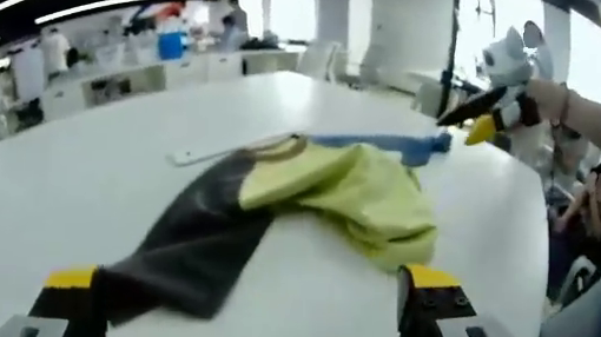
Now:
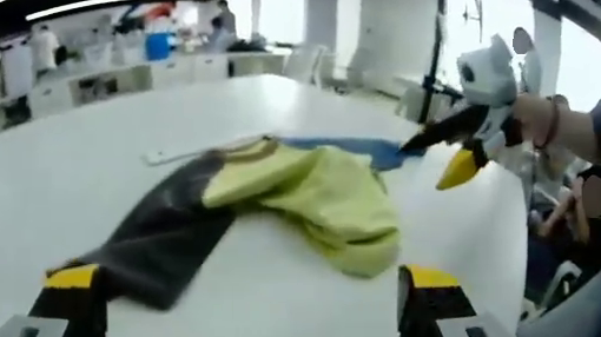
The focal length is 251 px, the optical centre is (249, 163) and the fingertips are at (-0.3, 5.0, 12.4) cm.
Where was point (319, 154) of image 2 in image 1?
[358, 153]
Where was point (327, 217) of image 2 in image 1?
[368, 216]
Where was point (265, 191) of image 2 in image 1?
[303, 191]
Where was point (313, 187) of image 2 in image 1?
[354, 186]
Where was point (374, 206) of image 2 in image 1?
[410, 204]
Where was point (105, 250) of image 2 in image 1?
[137, 259]
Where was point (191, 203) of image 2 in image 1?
[226, 205]
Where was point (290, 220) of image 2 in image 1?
[329, 220]
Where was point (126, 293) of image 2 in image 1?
[164, 303]
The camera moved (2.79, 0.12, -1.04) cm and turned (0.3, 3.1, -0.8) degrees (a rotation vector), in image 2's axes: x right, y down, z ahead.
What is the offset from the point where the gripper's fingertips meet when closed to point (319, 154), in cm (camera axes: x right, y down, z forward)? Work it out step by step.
Match in image 1: (358, 153)
Lens distortion: too large to triangulate
Depth by eye: about 28.8 cm
Right of the camera: about 8.3 cm
Down from the camera: about -1.1 cm
Offset = (right, down, depth) - fingertips = (8.3, -1.1, 28.8) - (-0.3, 5.0, 12.4) = (8.6, -6.1, 16.4) cm
Is that point where the fingertips would close? no
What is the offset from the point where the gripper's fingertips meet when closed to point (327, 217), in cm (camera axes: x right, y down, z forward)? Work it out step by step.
Match in image 1: (368, 216)
Lens distortion: too large to triangulate
Depth by eye: about 24.5 cm
Right of the camera: about 7.9 cm
Down from the camera: about 5.5 cm
Offset = (right, down, depth) - fingertips = (7.9, 5.5, 24.5) - (-0.3, 5.0, 12.4) = (8.2, 0.5, 12.1) cm
Is that point where the fingertips would close? no
